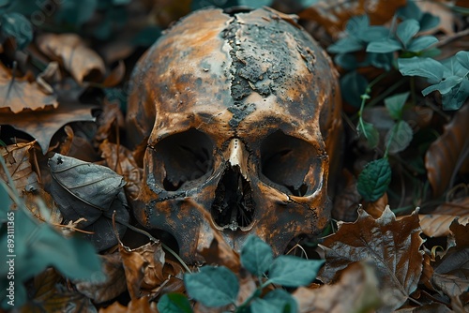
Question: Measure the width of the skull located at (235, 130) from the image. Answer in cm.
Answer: 14.4

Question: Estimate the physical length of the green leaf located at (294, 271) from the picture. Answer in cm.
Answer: 3.1

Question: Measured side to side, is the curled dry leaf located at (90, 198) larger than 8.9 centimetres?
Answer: no

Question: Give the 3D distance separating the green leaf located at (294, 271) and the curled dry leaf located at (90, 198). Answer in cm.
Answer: 16.4

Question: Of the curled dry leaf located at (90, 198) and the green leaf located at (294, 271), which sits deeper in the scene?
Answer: curled dry leaf

